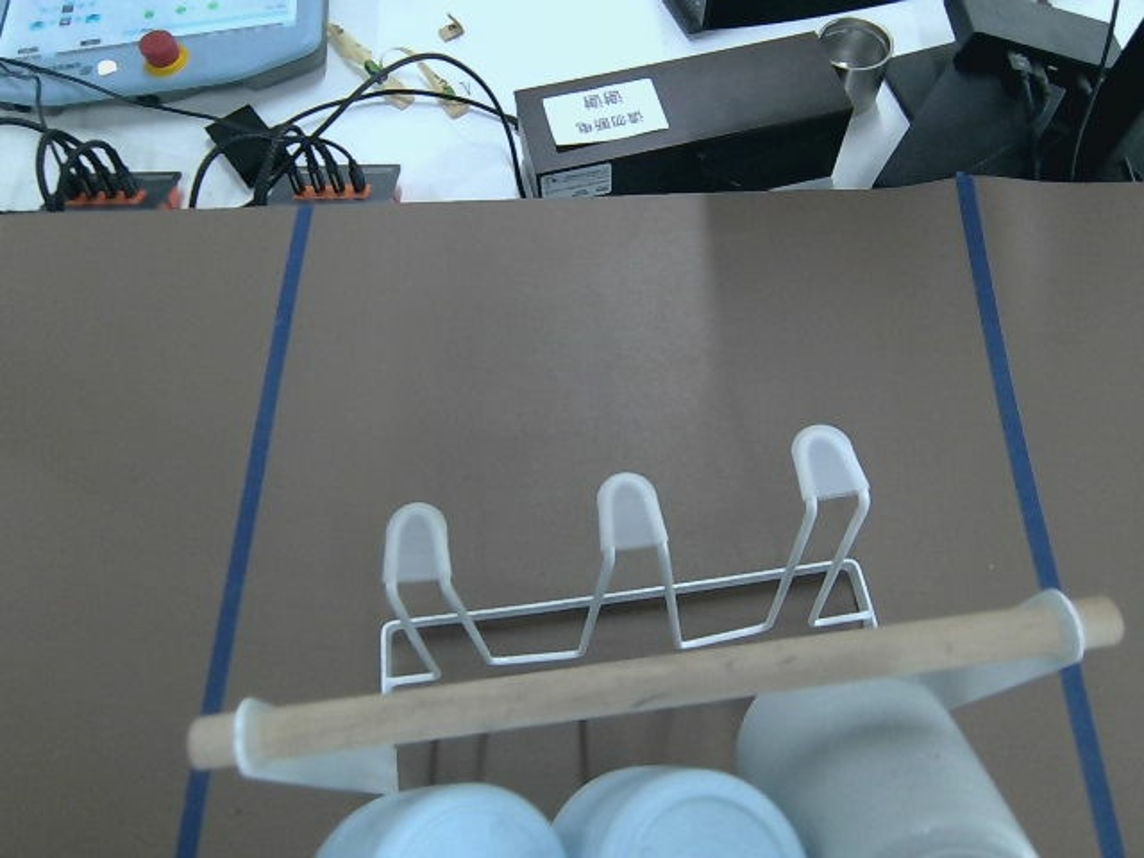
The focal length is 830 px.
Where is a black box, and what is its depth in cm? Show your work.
Pixel: (757, 115)
Endpoints: (526, 163), (847, 98)
Size in the image = √((847 - 526)² + (163 - 98)²) = 328 px
Real size ≈ 22.7 cm
Distance = focal length × real size / size in the image = 830 × 22.7 / 328 = 57.4 cm
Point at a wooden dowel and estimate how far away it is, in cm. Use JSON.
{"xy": [672, 680], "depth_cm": 21.6}
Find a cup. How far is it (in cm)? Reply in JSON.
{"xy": [860, 49], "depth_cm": 61.0}
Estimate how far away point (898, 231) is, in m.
0.482
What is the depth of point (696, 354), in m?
0.455
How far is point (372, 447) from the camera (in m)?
0.441
